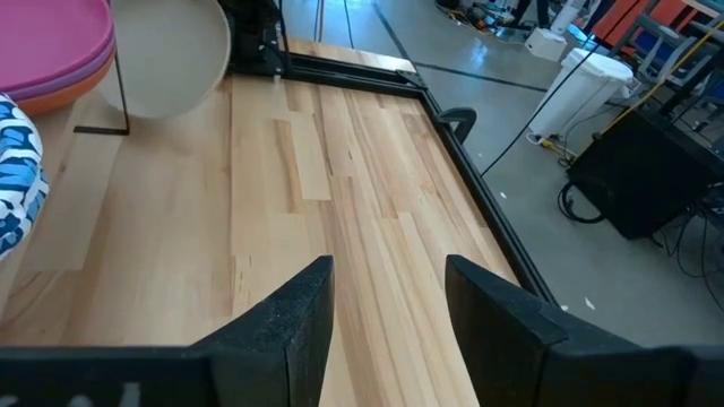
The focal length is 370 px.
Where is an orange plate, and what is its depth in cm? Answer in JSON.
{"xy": [39, 105], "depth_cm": 25.9}
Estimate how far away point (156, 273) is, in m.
0.38
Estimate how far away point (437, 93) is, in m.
2.81
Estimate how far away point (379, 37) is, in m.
3.21
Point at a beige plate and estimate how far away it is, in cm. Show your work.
Position in the image: (172, 32)
Opposite edges: (120, 61), (230, 46)
Apparent size = √((230 - 120)² + (61 - 46)²) = 111 px
Real size ≈ 14.2 cm
Depth = focal length × real size / apparent size = 370 × 14.2 / 111 = 47.3 cm
